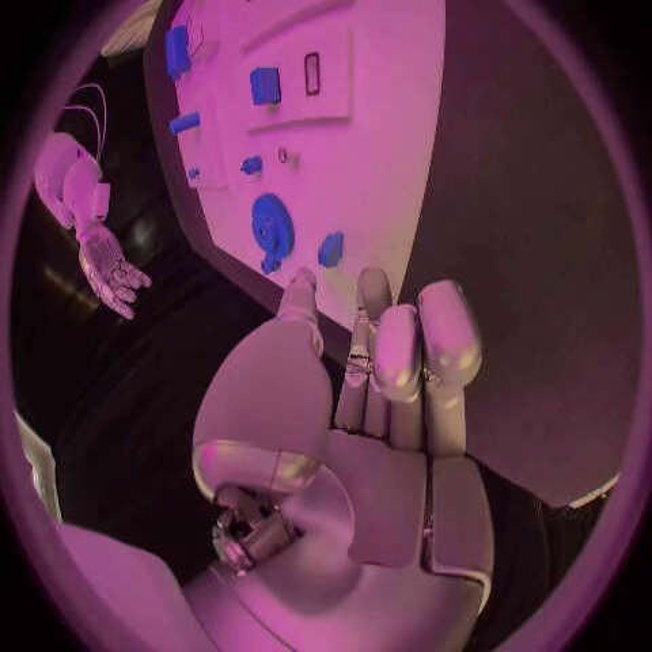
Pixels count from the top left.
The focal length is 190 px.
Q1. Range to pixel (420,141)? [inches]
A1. 3.0 inches, roughly.

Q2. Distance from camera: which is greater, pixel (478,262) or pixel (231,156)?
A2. That's pixel (231,156).

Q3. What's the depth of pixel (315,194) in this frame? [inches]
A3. Its depth is about 5.4 inches.

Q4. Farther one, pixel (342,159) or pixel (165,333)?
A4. That's pixel (165,333).

